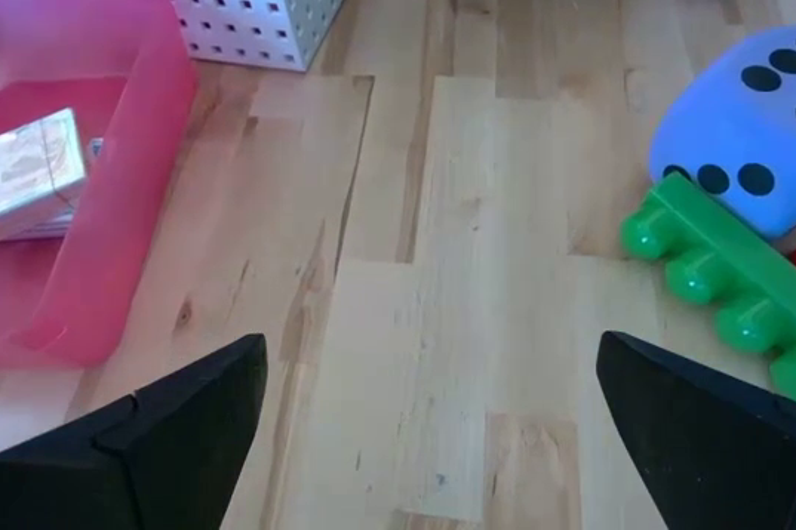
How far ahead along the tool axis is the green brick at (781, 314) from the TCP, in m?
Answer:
0.103 m.
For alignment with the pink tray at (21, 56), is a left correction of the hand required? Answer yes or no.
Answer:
Yes.
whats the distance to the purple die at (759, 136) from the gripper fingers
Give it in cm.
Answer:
20.2 cm.
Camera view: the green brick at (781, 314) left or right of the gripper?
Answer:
Right.
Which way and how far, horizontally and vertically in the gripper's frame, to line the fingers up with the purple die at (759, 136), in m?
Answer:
0.154 m right / 0.038 m up.
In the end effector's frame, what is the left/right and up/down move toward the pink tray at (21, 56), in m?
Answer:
0.298 m left / 0.084 m up.
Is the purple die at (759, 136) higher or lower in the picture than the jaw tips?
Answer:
Higher.
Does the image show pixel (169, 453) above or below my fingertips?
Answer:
Below.
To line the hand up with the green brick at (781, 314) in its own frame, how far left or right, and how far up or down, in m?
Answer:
0.169 m right / 0.040 m down.
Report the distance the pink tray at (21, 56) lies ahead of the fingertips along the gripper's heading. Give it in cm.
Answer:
30.3 cm.
